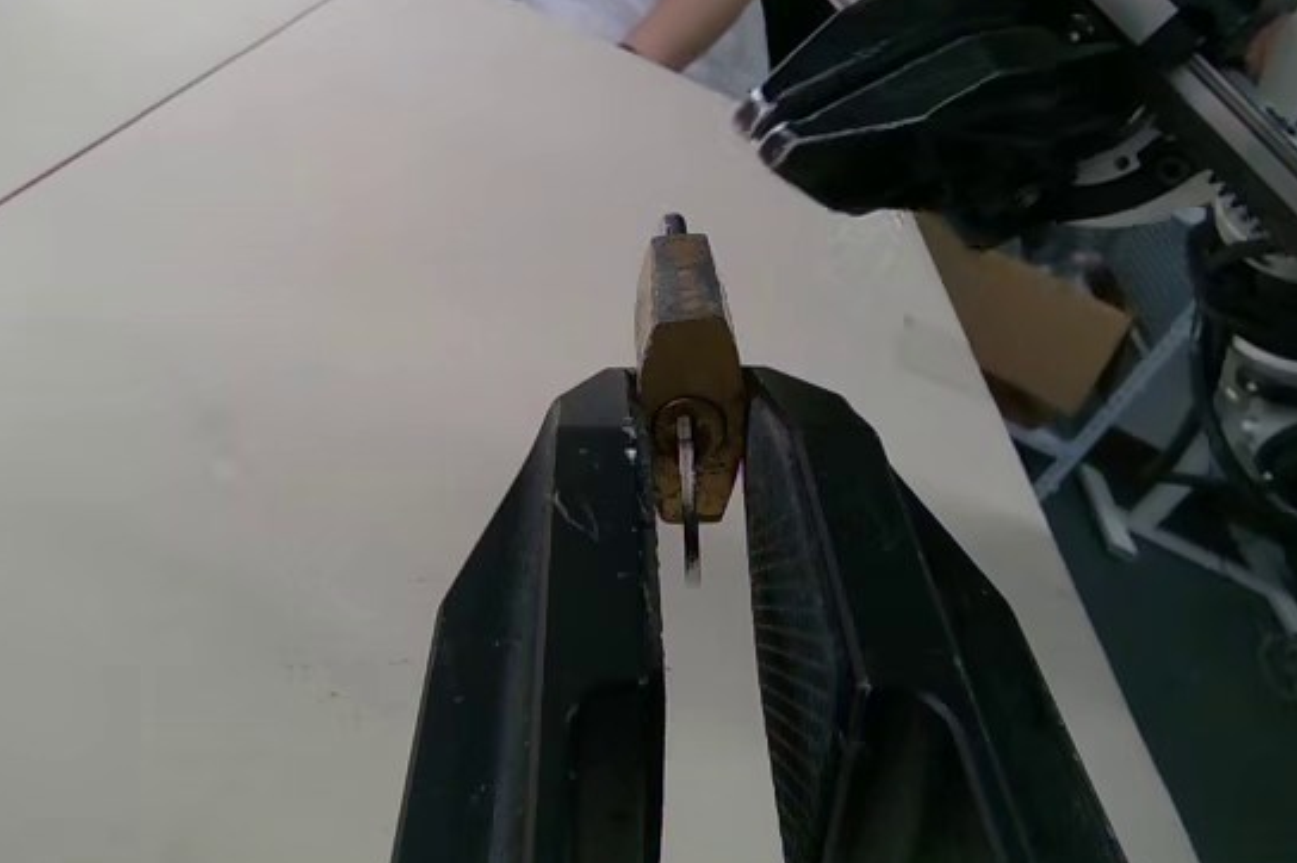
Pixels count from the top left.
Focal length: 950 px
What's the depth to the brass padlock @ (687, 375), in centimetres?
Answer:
About 9.5 centimetres.
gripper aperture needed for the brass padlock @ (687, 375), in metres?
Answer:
About 0.011 metres.
